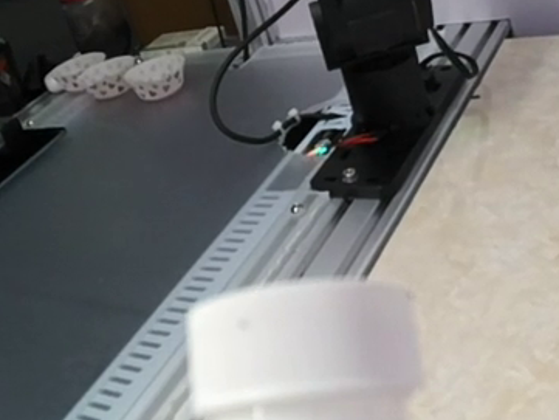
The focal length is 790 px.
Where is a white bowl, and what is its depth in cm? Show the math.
Pixel: (157, 78)
Edge pixels: (132, 87), (183, 70)
Apparent size = sqrt((183 - 132)^2 + (87 - 70)^2) = 54 px
Real size: about 6.0 cm
Distance from the camera = focal length * real size / apparent size = 790 * 6.0 / 54 = 87.8 cm
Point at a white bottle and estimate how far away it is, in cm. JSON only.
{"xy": [304, 368], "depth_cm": 8.1}
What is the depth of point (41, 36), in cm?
376.8
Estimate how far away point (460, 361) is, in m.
0.403
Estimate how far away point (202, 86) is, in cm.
86.2
